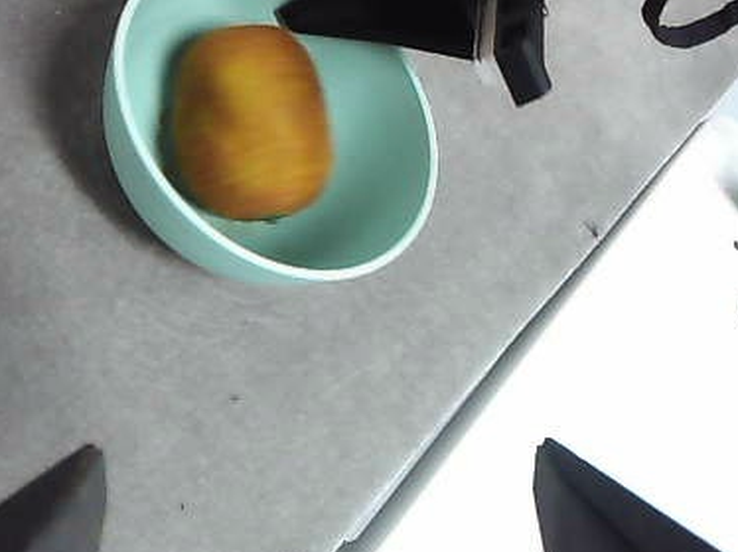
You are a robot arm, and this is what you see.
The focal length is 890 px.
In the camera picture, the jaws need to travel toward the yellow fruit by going up.
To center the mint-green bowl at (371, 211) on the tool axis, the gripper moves 2 cm to the right and 3 cm down.
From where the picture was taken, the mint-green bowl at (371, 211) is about 32 cm away.
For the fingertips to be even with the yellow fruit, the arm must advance 19 cm.
